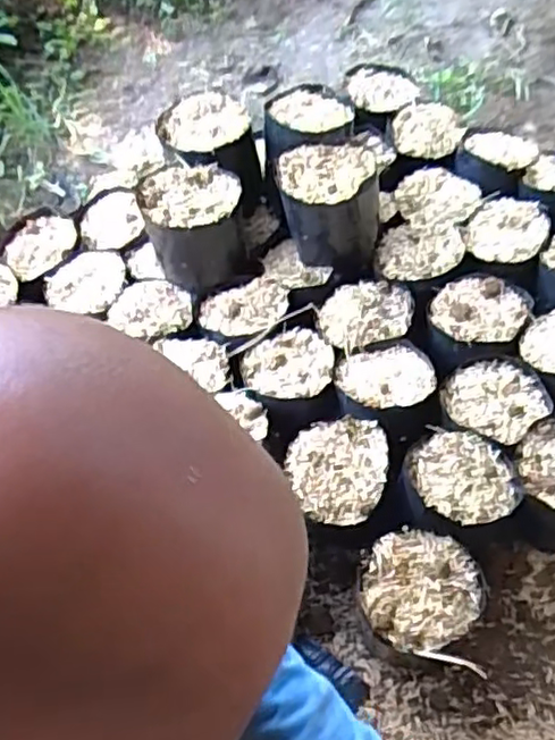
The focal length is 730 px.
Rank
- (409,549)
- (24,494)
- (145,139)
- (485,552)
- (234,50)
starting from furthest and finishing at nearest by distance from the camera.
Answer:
1. (234,50)
2. (145,139)
3. (485,552)
4. (409,549)
5. (24,494)

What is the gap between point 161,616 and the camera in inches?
6.81

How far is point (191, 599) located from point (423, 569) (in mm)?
395

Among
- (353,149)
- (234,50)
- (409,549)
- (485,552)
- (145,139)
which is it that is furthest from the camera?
(234,50)

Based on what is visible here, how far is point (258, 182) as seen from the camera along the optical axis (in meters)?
0.80

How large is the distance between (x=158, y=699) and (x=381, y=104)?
856 millimetres

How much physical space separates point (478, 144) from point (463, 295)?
0.24 m

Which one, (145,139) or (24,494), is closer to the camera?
(24,494)

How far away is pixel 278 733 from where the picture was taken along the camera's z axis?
395mm

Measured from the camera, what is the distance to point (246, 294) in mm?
744

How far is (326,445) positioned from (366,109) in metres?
0.48

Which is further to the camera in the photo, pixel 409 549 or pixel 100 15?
pixel 100 15

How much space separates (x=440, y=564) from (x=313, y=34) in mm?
920

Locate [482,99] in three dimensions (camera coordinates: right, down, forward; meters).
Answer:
(0.296, -0.388, 1.039)

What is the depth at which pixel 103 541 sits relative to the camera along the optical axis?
163mm

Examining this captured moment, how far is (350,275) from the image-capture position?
0.75 metres

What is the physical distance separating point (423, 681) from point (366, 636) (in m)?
0.06

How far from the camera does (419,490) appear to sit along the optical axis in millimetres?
589

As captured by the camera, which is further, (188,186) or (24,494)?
(188,186)

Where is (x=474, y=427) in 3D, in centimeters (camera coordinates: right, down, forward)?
(17.5, 5.1, 62.9)

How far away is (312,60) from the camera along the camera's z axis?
3.688 feet

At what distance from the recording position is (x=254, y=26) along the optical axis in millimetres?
1193

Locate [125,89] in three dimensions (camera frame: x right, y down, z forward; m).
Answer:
(-0.223, -0.416, 1.118)
